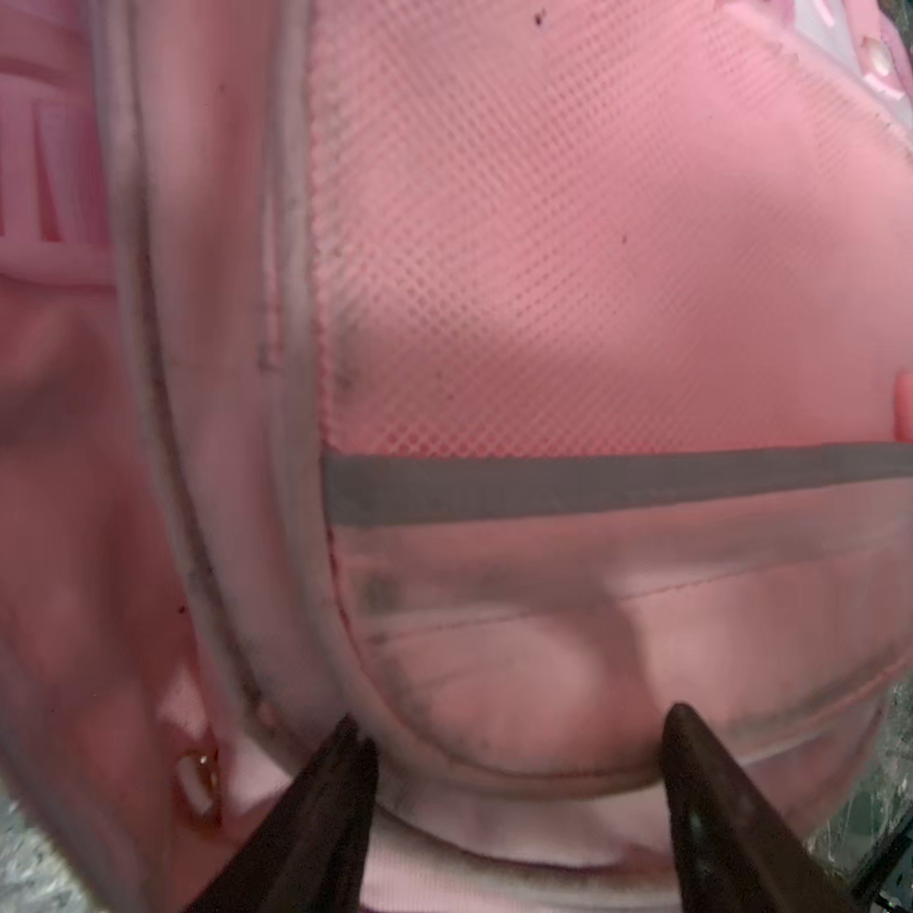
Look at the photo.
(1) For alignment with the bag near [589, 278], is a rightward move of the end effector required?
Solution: Yep.
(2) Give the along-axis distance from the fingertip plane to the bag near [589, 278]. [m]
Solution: About 0.031 m, forward only.
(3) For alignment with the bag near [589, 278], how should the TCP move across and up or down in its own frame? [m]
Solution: Move the gripper 0.014 m right and 0.072 m up.
